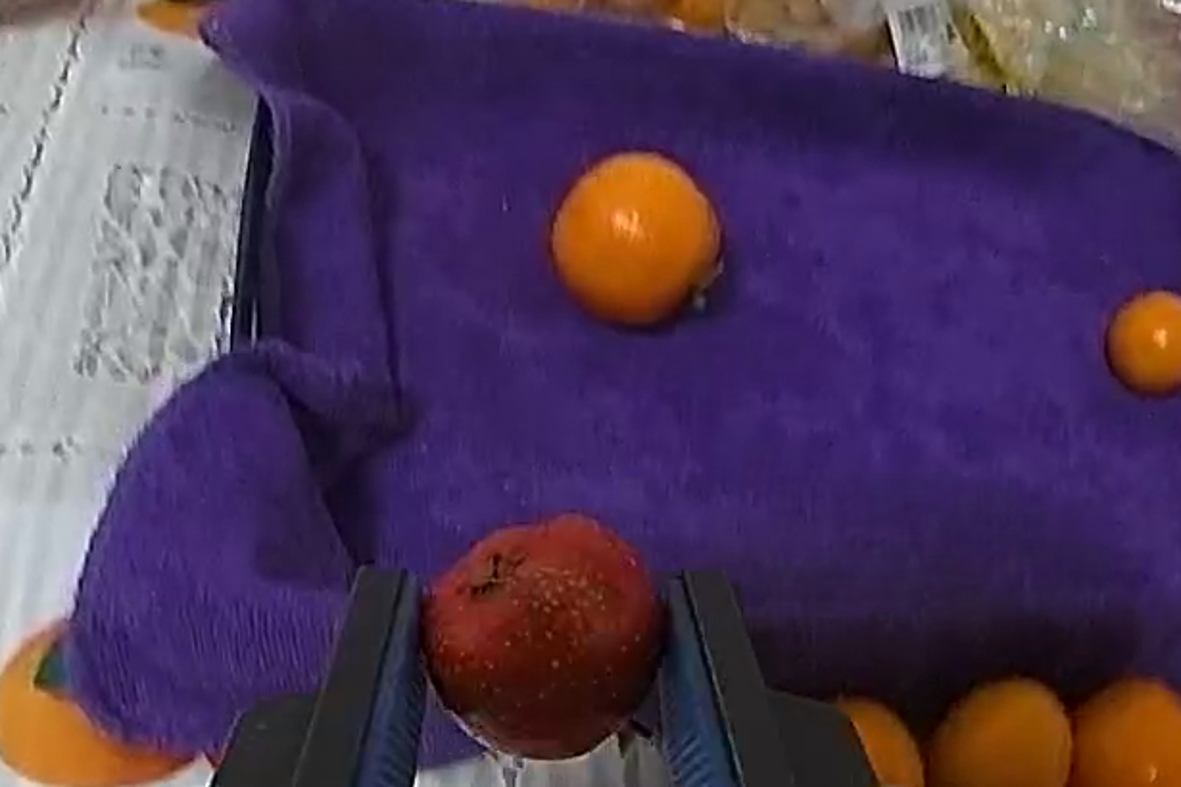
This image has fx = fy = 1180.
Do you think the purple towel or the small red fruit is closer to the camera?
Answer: the small red fruit
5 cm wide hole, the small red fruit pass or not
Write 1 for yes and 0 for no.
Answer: 1
